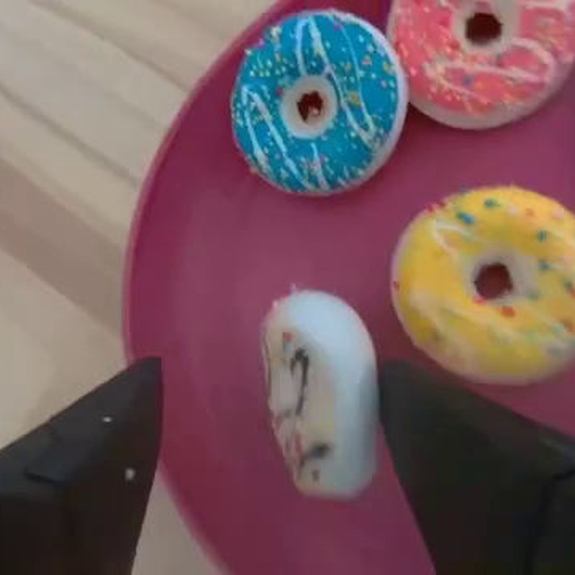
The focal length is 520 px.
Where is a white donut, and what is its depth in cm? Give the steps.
Pixel: (320, 388)
Edge pixels: (313, 290), (332, 497)
Span in the image = √((332 - 313)² + (497 - 290)²) = 208 px
Actual span ≈ 4.7 cm
Depth = focal length × actual span / span in the image = 520 × 4.7 / 208 = 11.8 cm
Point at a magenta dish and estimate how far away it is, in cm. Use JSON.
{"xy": [198, 320], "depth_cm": 16.3}
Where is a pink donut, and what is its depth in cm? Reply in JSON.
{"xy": [487, 47], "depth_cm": 12.9}
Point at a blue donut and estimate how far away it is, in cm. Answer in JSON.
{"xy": [317, 101], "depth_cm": 14.3}
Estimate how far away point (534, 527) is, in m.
0.062
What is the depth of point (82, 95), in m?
0.198
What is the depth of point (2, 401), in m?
0.189
